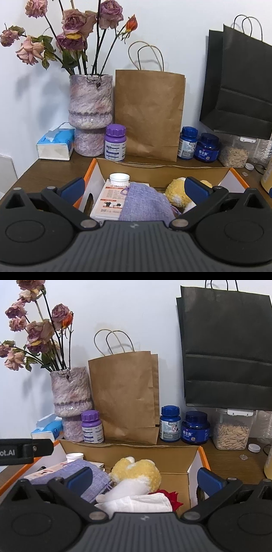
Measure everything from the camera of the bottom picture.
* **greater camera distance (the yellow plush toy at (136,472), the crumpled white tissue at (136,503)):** The yellow plush toy.
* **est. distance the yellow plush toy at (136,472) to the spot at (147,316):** 17.7 inches.
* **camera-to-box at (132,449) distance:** 12.8 inches.
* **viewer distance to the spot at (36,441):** 5.5 inches.
